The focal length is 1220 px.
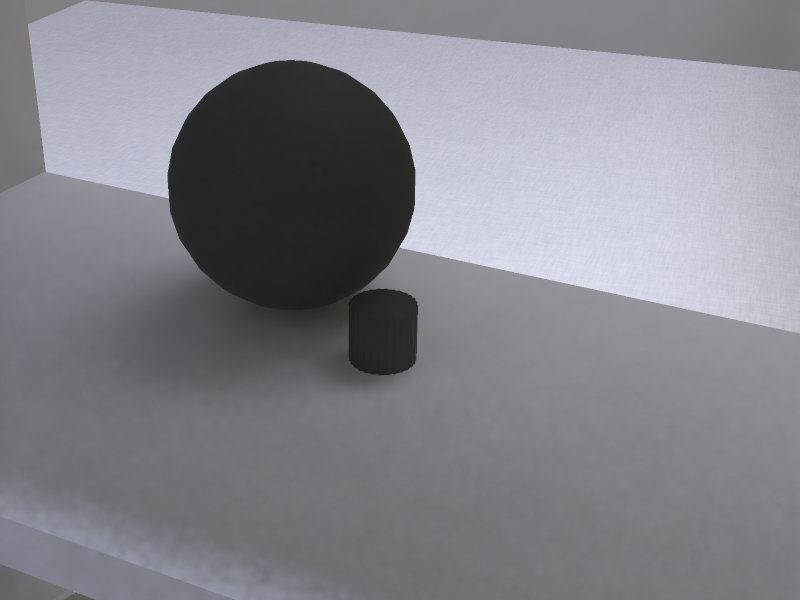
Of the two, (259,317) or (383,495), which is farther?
(259,317)

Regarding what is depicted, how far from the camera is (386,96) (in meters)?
1.280

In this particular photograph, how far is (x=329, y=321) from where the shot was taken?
332mm

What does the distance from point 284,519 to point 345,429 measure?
36 mm

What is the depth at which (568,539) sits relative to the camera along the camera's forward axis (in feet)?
0.819

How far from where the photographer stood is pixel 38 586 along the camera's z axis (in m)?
0.476

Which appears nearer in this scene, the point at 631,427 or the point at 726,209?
the point at 631,427

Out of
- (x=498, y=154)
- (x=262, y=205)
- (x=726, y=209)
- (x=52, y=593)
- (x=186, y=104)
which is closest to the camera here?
(x=262, y=205)

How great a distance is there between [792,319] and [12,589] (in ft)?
1.888

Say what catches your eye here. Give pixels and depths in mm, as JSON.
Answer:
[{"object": "cap", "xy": [383, 331], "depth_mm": 302}]

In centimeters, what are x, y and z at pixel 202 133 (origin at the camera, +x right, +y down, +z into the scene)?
(-5.0, -4.2, 30.7)

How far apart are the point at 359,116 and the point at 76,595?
23.0 centimetres

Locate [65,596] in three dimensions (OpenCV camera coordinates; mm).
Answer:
(-120, 106, 439)

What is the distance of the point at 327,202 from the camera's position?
0.983 ft

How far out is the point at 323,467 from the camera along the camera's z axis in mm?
271

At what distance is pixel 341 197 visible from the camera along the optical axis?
301 millimetres

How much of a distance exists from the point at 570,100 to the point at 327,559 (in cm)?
108.5

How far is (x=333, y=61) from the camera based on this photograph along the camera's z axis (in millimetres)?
1393
